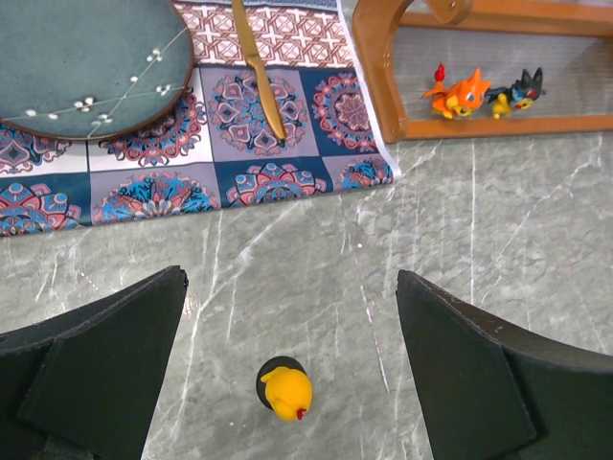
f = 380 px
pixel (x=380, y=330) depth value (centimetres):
37.9
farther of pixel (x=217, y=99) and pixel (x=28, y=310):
pixel (x=217, y=99)
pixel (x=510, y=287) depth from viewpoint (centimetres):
43.5
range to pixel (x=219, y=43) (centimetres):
42.8
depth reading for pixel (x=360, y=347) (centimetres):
36.8
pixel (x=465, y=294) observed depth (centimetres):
41.6
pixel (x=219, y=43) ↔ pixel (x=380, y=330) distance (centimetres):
36.4
